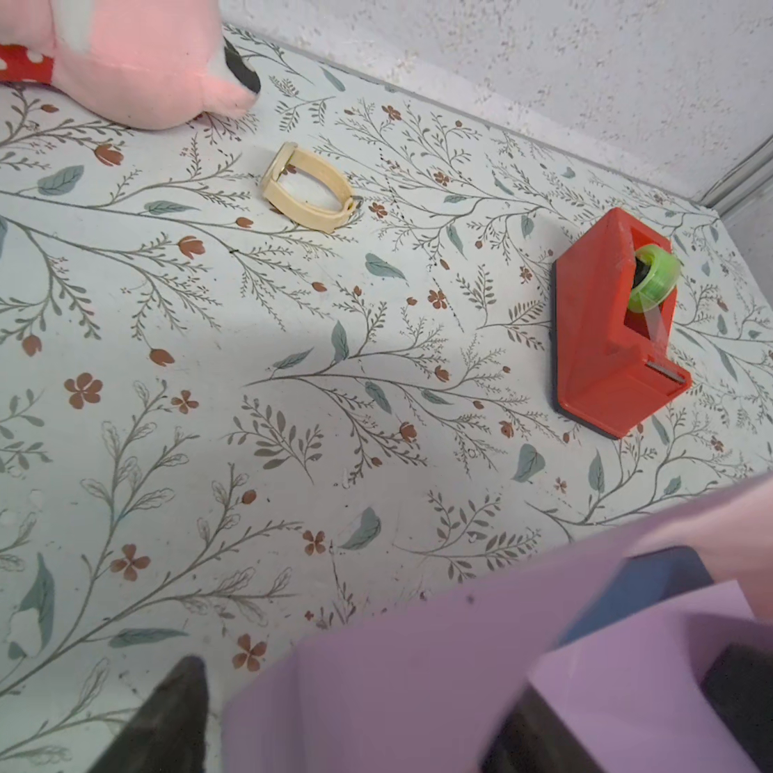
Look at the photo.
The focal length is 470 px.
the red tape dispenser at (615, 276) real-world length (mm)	163
